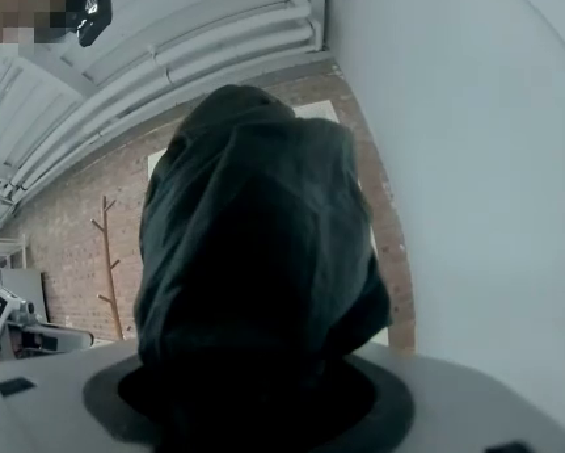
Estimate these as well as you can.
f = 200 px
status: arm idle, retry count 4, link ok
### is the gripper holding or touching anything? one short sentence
It seems to be holding a dark, folded fabric-like item, though the contact point is too dark to see clearly.

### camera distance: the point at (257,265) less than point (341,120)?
Yes

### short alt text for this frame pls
Dark fabric-like item in front of a brick wall

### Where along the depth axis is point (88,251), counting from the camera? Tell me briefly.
Point (88,251) sits about 119.8 centimeters away.

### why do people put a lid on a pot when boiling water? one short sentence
The lid traps heat and steam, so the water boils faster.

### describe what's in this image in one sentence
A wide-angle view of a room with a brick wall, white pipes overhead and a wooden coat stand, mostly blocked by a large dark fabric-like item in the middle.

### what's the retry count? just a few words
4 retries

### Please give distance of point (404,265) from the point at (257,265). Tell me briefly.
My estimate is 125.9 centimeters.

